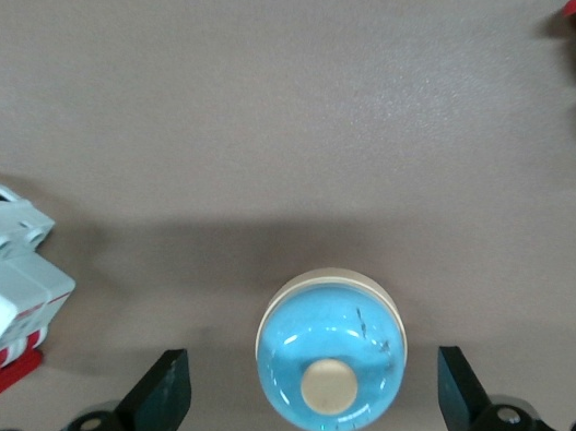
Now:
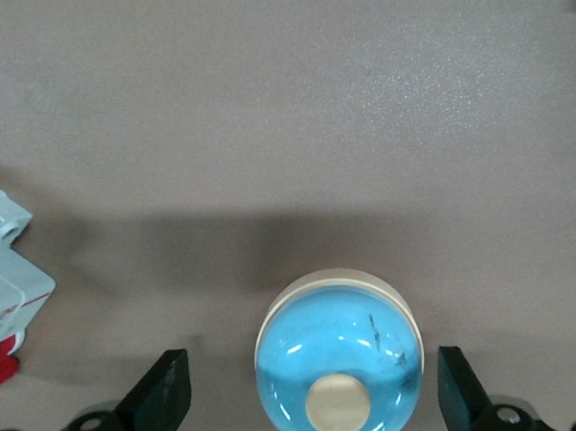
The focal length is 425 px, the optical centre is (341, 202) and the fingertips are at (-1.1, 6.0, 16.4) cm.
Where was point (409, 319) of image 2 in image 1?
[393, 312]
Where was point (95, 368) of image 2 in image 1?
[112, 359]
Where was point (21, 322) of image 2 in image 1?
[45, 318]
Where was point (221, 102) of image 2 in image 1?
[224, 119]
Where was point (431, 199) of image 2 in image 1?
[412, 205]
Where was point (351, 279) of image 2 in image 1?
[341, 278]
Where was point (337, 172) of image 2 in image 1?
[328, 182]
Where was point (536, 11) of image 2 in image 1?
[504, 38]
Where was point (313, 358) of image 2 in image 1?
[307, 346]
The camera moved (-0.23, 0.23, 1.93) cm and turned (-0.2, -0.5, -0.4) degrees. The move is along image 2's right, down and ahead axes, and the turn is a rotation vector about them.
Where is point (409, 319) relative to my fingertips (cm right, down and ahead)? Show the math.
Same point in image 1: (393, 312)
Lens distortion: small
Without the rotation = (393, 312) rotated by (0.2, 0.5, 0.4) degrees = (396, 311)
Disparity in x = 396 − 409 = -13 px
Pixels from centre = 396 − 341 = 55 px
Depth = (focal length × move right − pixels from centre × move ahead) / disparity = (425 × (-0.23) − 55 × 1.93) / (-13) = (-97.75 − 106.15) / (-13) = -203.9 / (-13) = 15.7 cm
Right of the camera = (x − centre x) × depth / focal length = (409 − 341) × 15.7 / 425 = 2.5 cm
Down from the camera = (y − centre y) × depth / focal length = (319 − 202) × 15.7 / 425 = 4.3 cm
Offset = (right, down, depth) − fingertips = (2.5, 4.3, 15.7) − (-1.1, 6.0, 16.4) = (3.6, -1.7, -0.7) cm
Between the fingers? maybe
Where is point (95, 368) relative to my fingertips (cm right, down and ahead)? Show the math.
Same point in image 1: (112, 359)
Lens distortion: small
Without the rotation = (112, 359) rotated by (0.2, 0.5, 0.4) degrees = (116, 355)
Disparity in x = 116 − 95 = 21 px
Pixels from centre = 116 − 341 = -225 px
Depth = (focal length × move right − pixels from centre × move ahead) / disparity = (425 × (-0.23) − (-225) × 1.93) / 21 = (-97.75 − (-434.25)) / 21 = 336.5 / 21 = 16.0 cm
Right of the camera = (x − centre x) × depth / focal length = (95 − 341) × 16.0 / 425 = -9.3 cm
Down from the camera = (y − centre y) × depth / focal length = (368 − 202) × 16.0 / 425 = 6.2 cm
Offset = (right, down, depth) − fingertips = (-9.3, 6.2, 16.0) − (-1.1, 6.0, 16.4) = (-8.2, 0.2, -0.4) cm
Between the fingers? no
